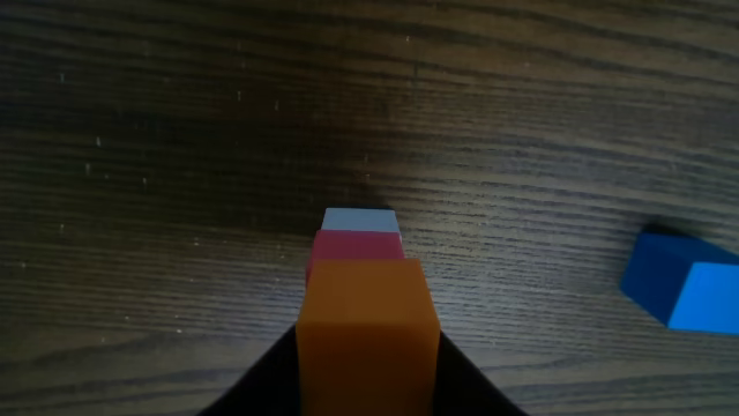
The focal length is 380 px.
From the camera's viewpoint, the farther of the spot at (588, 35) and the red cube at (359, 245) is the spot at (588, 35).
Seen from the camera, the spot at (128, 223) lies at a depth of 14.2 centimeters.
Looking through the camera, the blue cube at (684, 281) is about 12.4 centimeters away.
The scene depth at the orange cube at (368, 335) is 6.9 centimeters.
